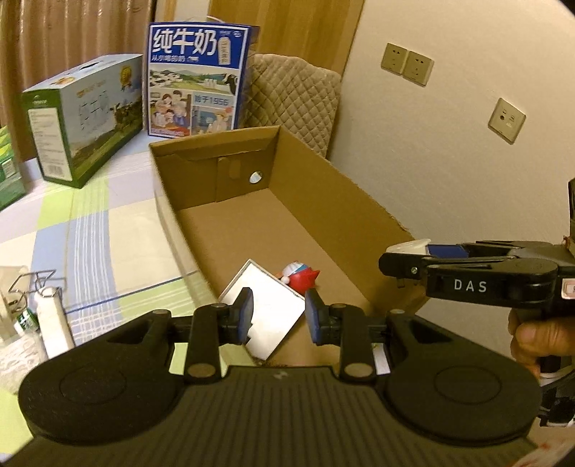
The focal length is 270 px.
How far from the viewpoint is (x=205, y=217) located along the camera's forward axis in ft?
1.349

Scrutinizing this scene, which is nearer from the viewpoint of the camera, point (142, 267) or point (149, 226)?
point (142, 267)

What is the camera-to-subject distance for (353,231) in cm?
34.6

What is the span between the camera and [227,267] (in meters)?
0.356

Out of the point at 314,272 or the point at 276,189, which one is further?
the point at 276,189

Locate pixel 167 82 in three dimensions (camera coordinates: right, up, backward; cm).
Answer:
(-24.4, 31.4, -47.8)

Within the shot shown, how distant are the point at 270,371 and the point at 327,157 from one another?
100.9 cm

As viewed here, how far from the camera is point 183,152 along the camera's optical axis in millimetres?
344

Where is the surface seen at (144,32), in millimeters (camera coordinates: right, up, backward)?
(-666, 958, -920)

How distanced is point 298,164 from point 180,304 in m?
0.262

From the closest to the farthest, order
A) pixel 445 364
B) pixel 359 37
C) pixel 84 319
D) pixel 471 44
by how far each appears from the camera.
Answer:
pixel 445 364, pixel 84 319, pixel 471 44, pixel 359 37

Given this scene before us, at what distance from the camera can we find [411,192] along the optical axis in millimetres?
754

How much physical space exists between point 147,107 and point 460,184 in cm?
81.9

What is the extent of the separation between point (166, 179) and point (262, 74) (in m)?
0.431

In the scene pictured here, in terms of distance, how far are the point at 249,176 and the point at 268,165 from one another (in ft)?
0.129

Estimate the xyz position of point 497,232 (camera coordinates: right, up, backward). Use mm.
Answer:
(575, -10, -544)

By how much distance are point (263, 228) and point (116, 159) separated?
36.4cm

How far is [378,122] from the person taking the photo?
772 millimetres

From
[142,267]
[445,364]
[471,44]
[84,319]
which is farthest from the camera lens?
[471,44]

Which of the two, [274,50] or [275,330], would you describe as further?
[274,50]

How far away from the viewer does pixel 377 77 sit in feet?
2.335

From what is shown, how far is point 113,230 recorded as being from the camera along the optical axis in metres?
0.358

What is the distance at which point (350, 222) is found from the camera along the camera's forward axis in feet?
1.136
